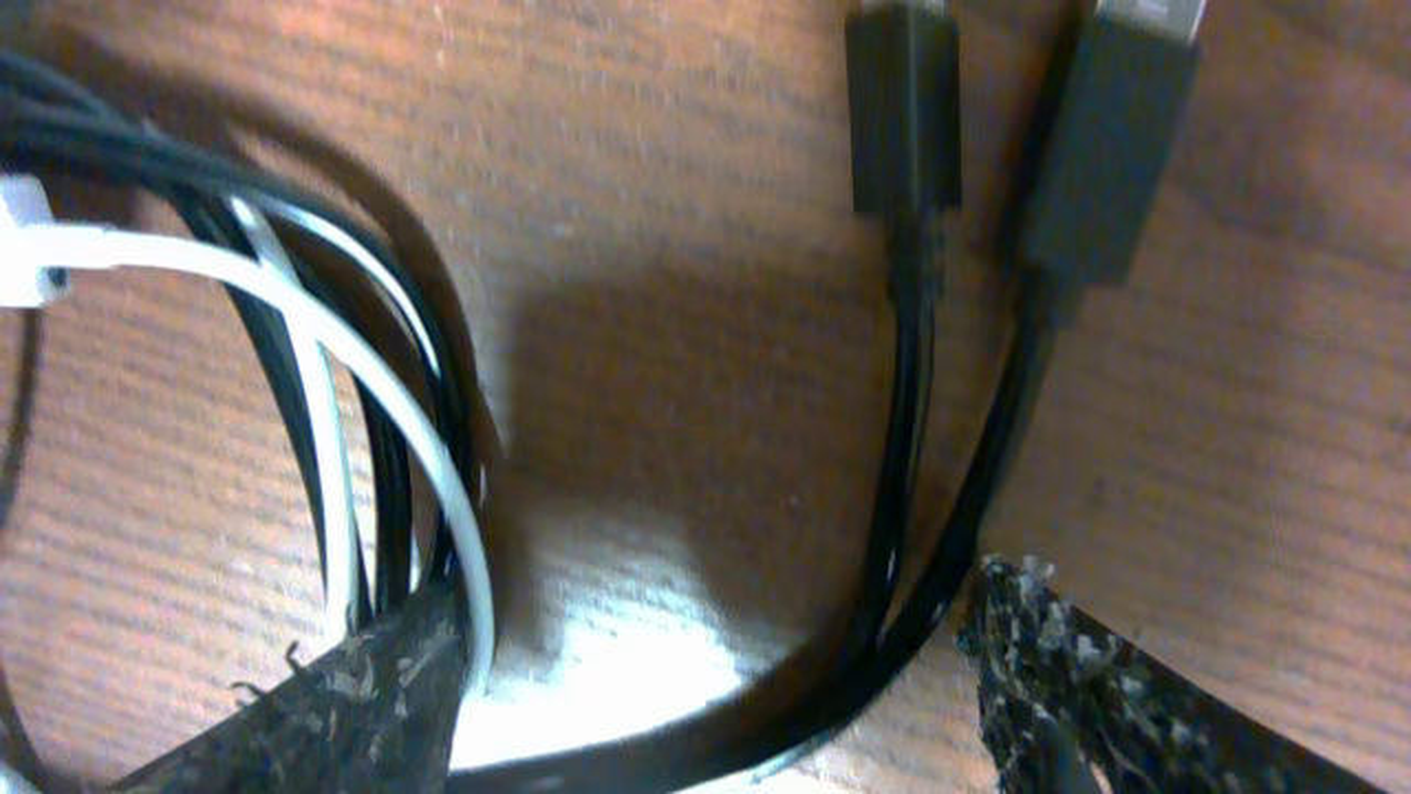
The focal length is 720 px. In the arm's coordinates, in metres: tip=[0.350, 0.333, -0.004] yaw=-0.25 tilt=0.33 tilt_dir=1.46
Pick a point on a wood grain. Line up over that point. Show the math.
Wood grain: at (605, 135)
Spot straight below the gripper: (699, 638)
Offset right in the picture ≈ -0.013 m
Offset up in the picture ≈ 0.067 m
Picture right, in the arm's axes = (cos(yaw), sin(yaw)) = (cos(-0.25), sin(-0.25)) = (0.969, -0.247)
Picture up, in the arm's axes = (-sin(yaw), cos(yaw)) = (0.247, 0.969)
Move = offset right × picture right + offset up × picture up = -0.013 × (0.969, -0.247) + 0.067 × (0.247, 0.969) = (0.004, 0.068) m
Goal = tip + move = (0.350, 0.333) + (0.004, 0.068) = (0.354, 0.401) m
Length of the move = √(0.004² + 0.068²) = 0.068 m
Lined up before the move (within 0.02 m)? 0.068 ≥ 0.02, so no
